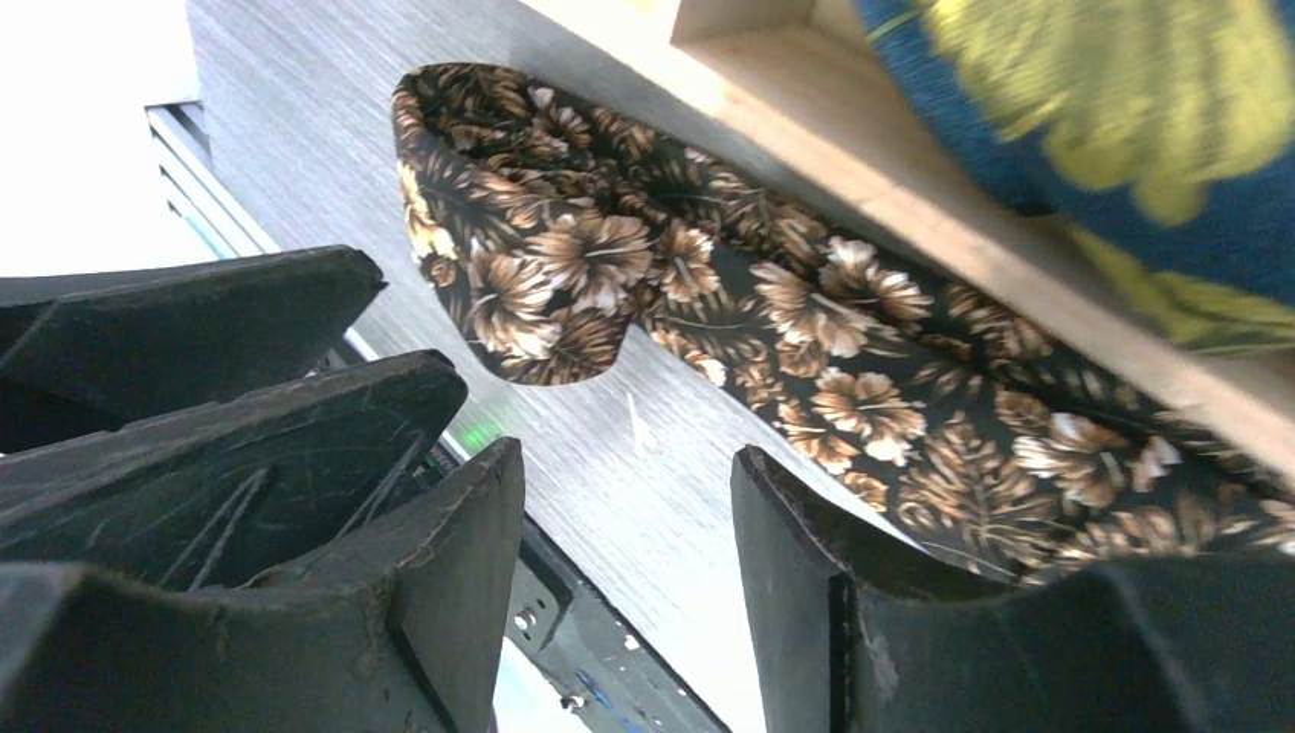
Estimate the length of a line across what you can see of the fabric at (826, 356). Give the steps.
Actual size: about 19.2 cm
Endpoints: (399, 178), (1282, 547)
Size in pixels = sqrt((1282 - 399)^2 + (547 - 178)^2) = 957 px
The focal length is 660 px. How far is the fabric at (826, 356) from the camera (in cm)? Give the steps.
Depth = focal length * actual size / size in pixels = 660 * 19.2 / 957 = 13.2 cm
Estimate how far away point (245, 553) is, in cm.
11.2
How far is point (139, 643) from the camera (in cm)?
3.9
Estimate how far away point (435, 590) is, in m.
0.08
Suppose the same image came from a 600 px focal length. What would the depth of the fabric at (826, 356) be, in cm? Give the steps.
Depth = focal length * actual size / size in pixels = 600 * 19.2 / 957 = 12.0 cm
